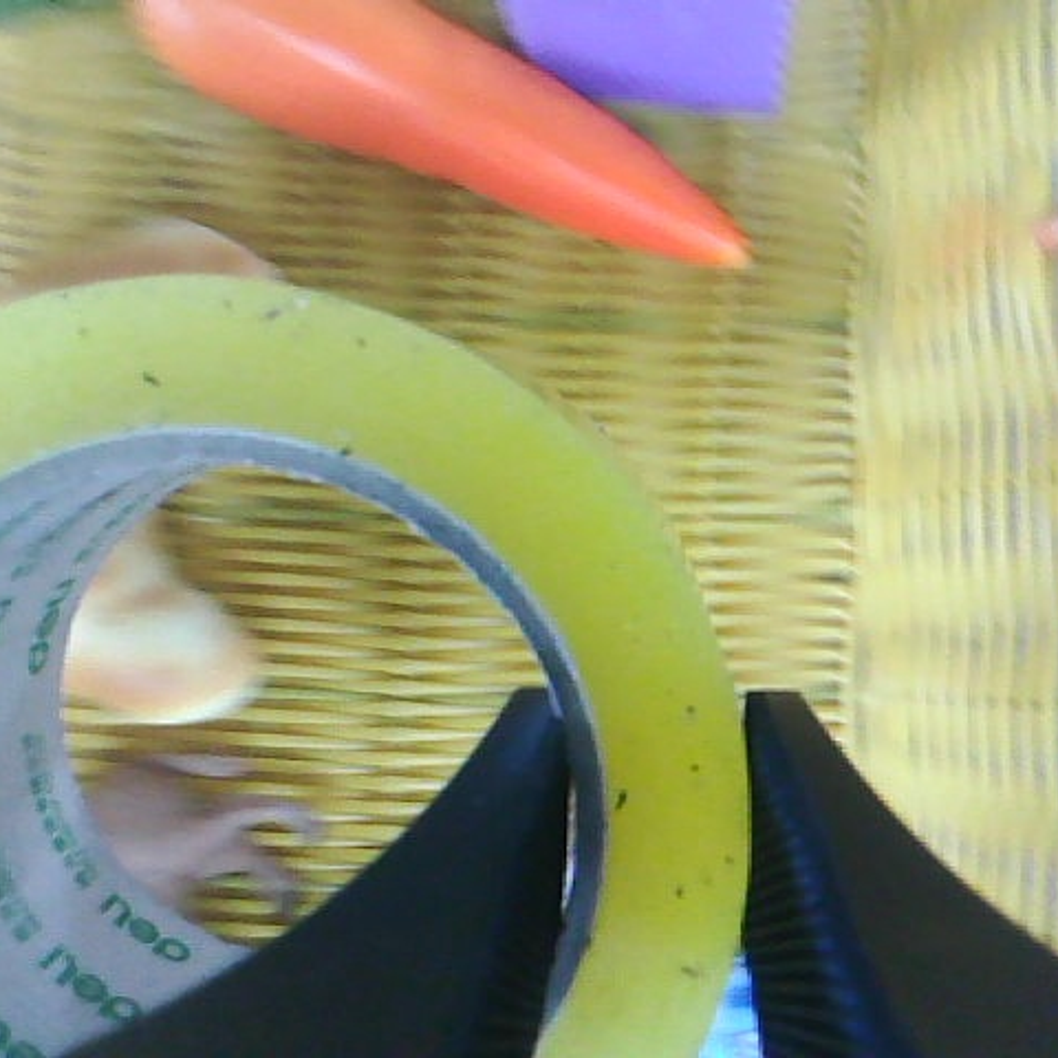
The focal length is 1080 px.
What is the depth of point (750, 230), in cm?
27.0
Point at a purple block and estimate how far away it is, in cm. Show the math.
Position in the image: (710, 56)
Endpoints: (532, 57), (787, 57)
Size in the image = 787 - 532 = 255 px
Actual size: about 5.8 cm
Depth = focal length * actual size / size in the image = 1080 * 5.8 / 255 = 24.6 cm
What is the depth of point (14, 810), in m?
0.132
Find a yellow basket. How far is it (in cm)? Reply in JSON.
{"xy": [880, 424], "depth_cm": 25.8}
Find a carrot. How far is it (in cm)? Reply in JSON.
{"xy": [378, 78], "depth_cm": 24.2}
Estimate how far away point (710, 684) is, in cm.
9.9
